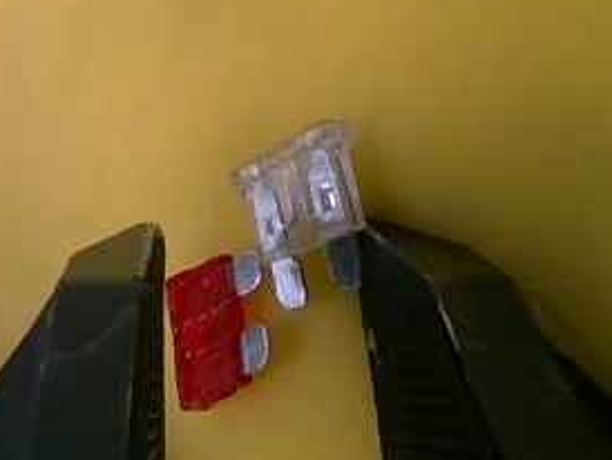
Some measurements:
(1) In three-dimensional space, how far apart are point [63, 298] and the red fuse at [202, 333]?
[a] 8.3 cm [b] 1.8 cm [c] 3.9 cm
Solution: [c] 3.9 cm
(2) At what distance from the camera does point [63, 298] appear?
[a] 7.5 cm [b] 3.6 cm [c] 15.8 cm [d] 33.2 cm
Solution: [a] 7.5 cm
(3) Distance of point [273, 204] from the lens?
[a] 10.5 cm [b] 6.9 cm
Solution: [a] 10.5 cm
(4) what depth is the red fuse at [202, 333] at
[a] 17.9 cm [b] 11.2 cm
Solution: [b] 11.2 cm
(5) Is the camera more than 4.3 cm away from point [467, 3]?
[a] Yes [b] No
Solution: [a] Yes
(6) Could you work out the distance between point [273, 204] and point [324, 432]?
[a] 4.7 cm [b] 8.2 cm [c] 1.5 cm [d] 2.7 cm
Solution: [d] 2.7 cm
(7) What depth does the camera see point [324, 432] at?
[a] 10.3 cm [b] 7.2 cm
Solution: [a] 10.3 cm
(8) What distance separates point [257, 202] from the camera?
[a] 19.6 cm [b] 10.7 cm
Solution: [b] 10.7 cm
